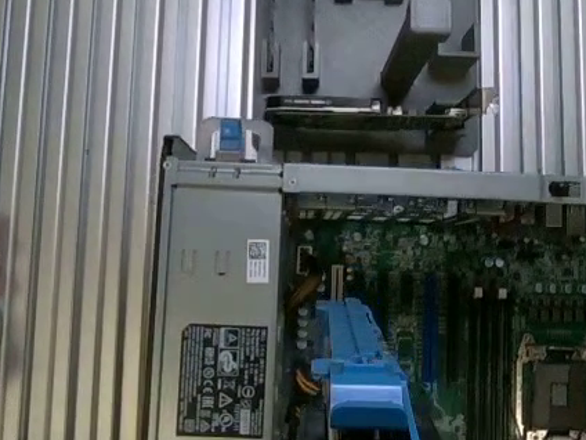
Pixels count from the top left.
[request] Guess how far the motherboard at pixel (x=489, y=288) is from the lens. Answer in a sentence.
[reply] The depth is 46.5 centimetres.
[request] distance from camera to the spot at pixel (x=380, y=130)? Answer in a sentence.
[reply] The camera is 45.3 centimetres from the spot at pixel (x=380, y=130).
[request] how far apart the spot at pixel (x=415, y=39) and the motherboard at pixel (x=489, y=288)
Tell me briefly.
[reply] Approximately 22.4 centimetres.
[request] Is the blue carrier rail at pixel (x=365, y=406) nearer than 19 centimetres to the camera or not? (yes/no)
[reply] Yes.
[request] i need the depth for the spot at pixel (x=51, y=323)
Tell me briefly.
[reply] 48.8 centimetres, roughly.
